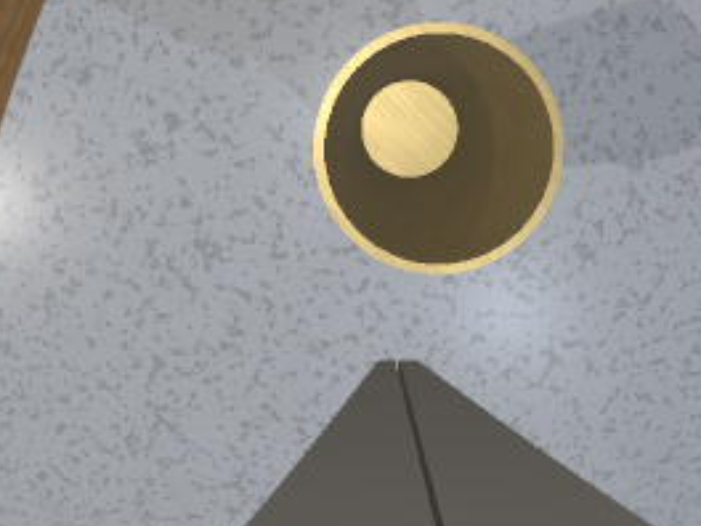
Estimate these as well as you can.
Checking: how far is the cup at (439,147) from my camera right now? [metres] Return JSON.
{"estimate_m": 0.265}
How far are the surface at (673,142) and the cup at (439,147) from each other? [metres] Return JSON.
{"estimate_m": 0.123}
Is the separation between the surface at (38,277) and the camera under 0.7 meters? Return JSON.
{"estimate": true}
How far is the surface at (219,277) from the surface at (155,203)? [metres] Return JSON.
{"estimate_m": 0.048}
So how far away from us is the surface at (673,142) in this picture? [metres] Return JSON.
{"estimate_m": 0.266}
